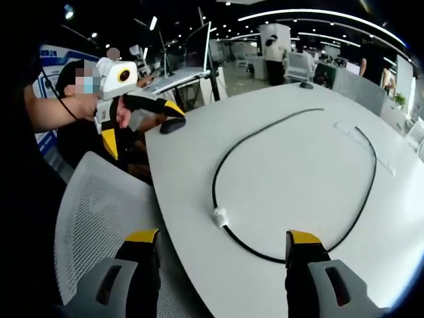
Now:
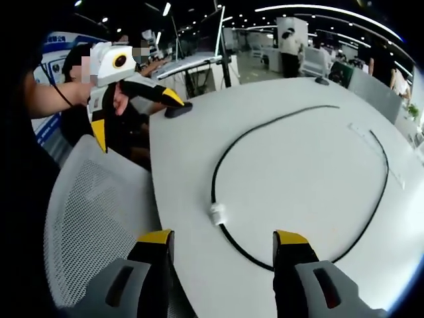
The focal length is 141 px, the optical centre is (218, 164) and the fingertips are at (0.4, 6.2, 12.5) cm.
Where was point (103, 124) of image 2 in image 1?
[113, 133]
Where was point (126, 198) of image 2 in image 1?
[132, 210]
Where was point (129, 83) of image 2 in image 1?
[132, 97]
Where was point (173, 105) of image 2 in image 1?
[176, 115]
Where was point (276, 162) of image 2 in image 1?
[269, 166]
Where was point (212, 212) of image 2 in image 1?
[216, 216]
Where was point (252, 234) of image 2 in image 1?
[256, 233]
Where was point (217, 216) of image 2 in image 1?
[221, 218]
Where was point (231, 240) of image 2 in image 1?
[236, 240]
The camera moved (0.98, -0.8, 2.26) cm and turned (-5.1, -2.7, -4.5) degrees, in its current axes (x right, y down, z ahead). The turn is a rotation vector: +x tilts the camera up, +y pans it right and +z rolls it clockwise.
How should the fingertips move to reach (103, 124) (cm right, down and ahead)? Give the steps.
In image 1: (113, 133)
Lens distortion: too large to triangulate
Depth by eye ~ 14.1 cm
Right of the camera ~ -16.2 cm
Down from the camera ~ -5.7 cm
From the fingertips = (right, down, depth) - fingertips = (-16.2, -5.7, 14.1) - (0.4, 6.2, 12.5) = (-16.6, -11.9, 1.6) cm
Between the fingers? no
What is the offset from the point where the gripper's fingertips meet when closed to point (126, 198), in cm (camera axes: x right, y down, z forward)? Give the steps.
In image 1: (132, 210)
Lens distortion: significant, but it mostly cancels in the depth
Corrected for the turn = (132, 210) rotated by (5.1, 2.7, 4.5) degrees = (140, 189)
Shift in x = 140 - 126 = 14 px
Pixels from centre = 140 - 218 = -78 px
Depth = (focal length * move right - pixels from centre * move ahead) / shift = (141 * 0.98 - (-78) * 2.26) / 14 = (138.18 - (-176.28)) / 14 = 314.46 / 14 = 22.5 cm
Right of the camera ~ -17.8 cm
Down from the camera ~ 6.5 cm
From the fingertips = (right, down, depth) - fingertips = (-17.8, 6.5, 22.5) - (0.4, 6.2, 12.5) = (-18.2, 0.3, 10.0) cm
Between the fingers? no
